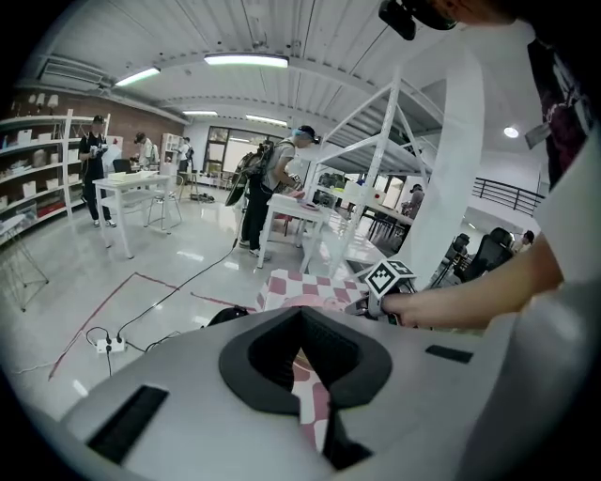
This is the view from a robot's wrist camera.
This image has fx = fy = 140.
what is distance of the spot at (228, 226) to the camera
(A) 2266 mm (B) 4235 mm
A
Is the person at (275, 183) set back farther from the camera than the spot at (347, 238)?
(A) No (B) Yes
B
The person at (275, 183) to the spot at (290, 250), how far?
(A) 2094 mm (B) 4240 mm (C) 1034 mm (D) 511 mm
C
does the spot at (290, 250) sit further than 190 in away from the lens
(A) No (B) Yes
A
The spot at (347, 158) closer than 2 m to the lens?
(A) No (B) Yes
B
